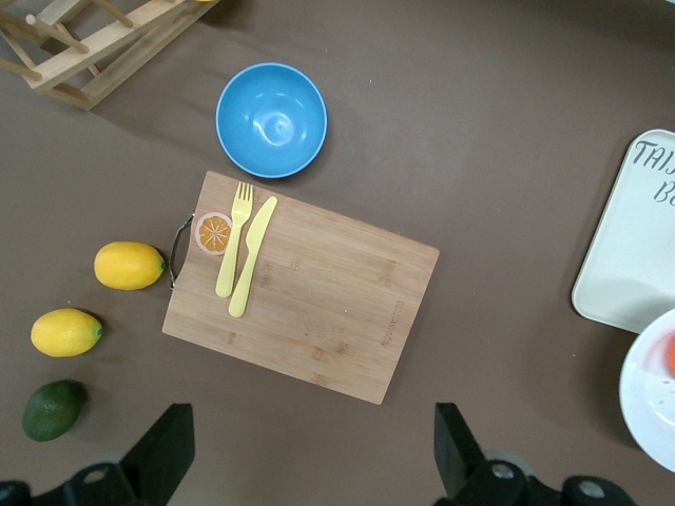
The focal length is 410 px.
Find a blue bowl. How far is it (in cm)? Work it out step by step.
Pixel: (270, 111)
Edge pixels: (271, 63), (271, 177)
Size in the image = 177 - 63 = 114 px
Real size ≈ 13.4 cm
Distance from the camera = focal length · real size / size in the image = 410 · 13.4 / 114 = 48.2 cm
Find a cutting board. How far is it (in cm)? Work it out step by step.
Pixel: (339, 287)
Edge pixels: (186, 252), (410, 327)
Size in the image = √((410 - 186)² + (327 - 252)²) = 236 px
Real size ≈ 32.3 cm
Distance from the camera = focal length · real size / size in the image = 410 · 32.3 / 236 = 56.1 cm
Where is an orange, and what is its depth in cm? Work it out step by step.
Pixel: (214, 226)
Edge pixels: (207, 252), (217, 212)
Size in the image = √((217 - 207)² + (252 - 212)²) = 41 px
Real size ≈ 5.6 cm
Distance from the camera = focal length · real size / size in the image = 410 · 5.6 / 41 = 56.0 cm
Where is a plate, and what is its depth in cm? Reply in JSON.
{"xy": [648, 382], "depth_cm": 57.8}
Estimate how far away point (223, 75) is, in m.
0.534
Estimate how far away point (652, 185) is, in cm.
54.3
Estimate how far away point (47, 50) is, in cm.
53.0
